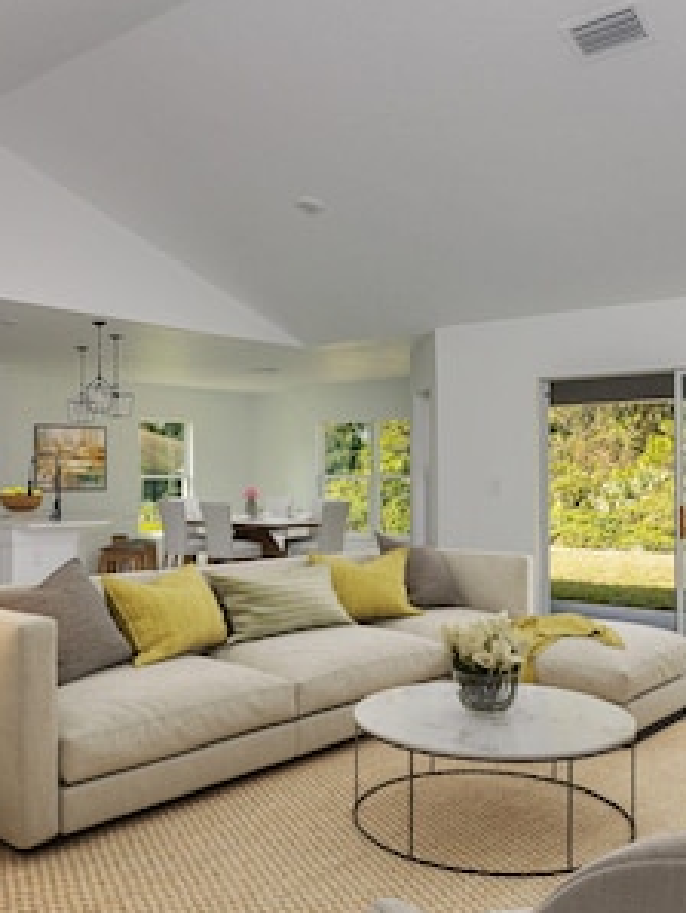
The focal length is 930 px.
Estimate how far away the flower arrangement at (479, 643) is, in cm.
328.4
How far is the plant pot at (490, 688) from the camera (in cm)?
330.5
